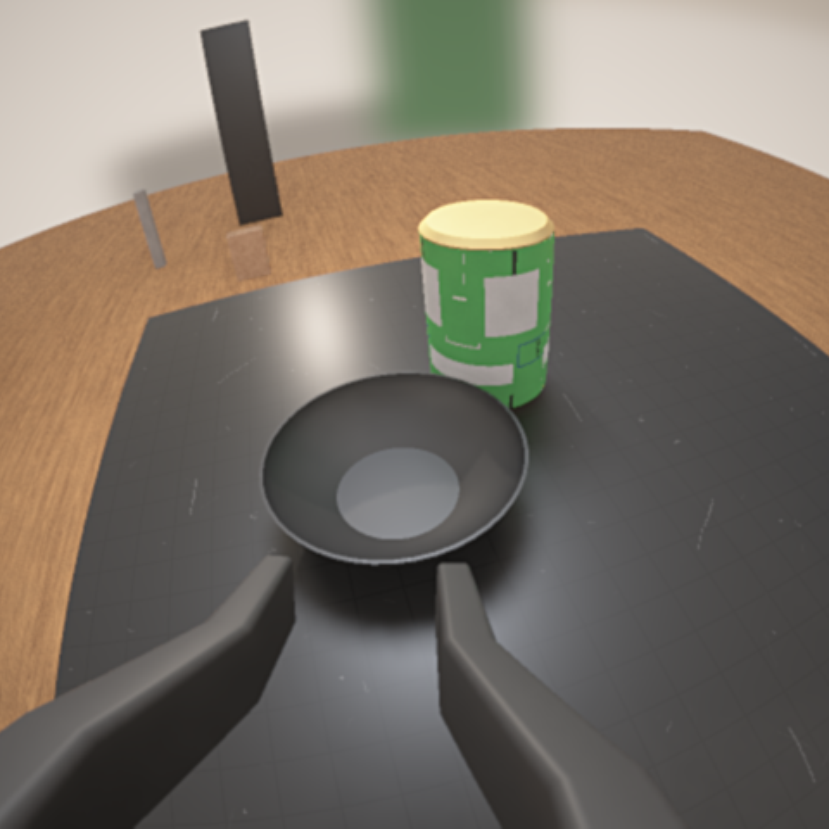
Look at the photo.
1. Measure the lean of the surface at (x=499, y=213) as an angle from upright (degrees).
90 degrees.
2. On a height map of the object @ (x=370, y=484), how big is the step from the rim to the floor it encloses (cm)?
3 cm.
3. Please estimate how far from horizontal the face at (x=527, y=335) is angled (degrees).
90 degrees.
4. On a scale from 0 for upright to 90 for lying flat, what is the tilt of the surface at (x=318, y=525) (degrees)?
56 degrees.
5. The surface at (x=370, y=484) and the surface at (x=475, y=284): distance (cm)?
12 cm.
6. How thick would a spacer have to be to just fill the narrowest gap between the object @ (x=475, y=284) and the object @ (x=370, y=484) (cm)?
1 cm.
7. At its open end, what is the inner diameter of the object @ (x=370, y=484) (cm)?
13 cm.
